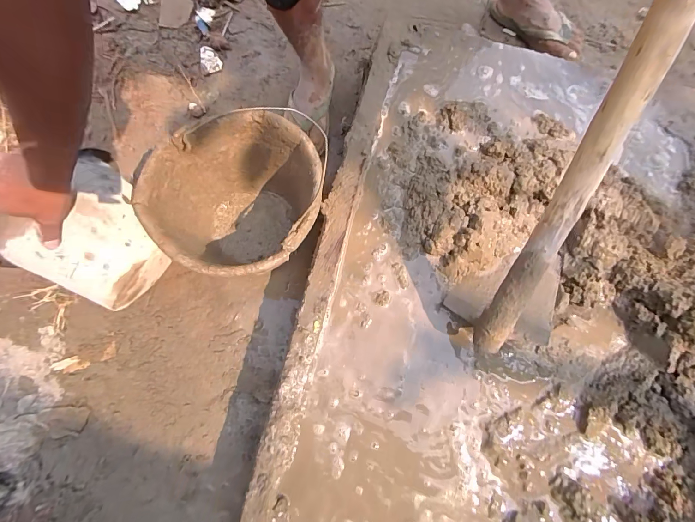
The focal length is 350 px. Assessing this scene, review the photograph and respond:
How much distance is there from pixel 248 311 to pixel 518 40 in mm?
939

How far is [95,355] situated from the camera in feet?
2.350

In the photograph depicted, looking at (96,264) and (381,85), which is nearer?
(96,264)

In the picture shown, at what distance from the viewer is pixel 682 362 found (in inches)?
23.36

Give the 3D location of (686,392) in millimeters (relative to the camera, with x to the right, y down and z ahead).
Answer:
(569, 221, 580)

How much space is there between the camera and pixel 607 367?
2.051 ft

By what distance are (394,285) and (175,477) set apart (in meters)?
0.581

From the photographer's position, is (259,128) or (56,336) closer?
(259,128)

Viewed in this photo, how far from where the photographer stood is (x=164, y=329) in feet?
2.398

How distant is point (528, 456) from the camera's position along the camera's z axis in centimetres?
59.5

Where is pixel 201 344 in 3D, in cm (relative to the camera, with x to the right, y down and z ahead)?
(-30.8, 17.7, 72.8)

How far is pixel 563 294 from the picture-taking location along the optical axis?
621mm

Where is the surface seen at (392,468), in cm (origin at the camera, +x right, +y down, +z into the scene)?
(7.8, 35.9, 59.7)

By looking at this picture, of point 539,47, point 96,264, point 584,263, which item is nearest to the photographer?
point 96,264

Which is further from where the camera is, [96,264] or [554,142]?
[554,142]

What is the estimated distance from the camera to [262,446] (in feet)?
1.884

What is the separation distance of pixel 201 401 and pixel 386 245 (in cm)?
49.7

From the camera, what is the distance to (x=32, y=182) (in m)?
0.407

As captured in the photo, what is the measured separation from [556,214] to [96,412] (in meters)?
0.884

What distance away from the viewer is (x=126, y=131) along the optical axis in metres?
0.829

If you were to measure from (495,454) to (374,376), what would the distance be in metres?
0.247

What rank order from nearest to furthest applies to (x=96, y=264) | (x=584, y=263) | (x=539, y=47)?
(x=96, y=264)
(x=584, y=263)
(x=539, y=47)

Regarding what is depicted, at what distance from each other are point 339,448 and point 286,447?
93 millimetres
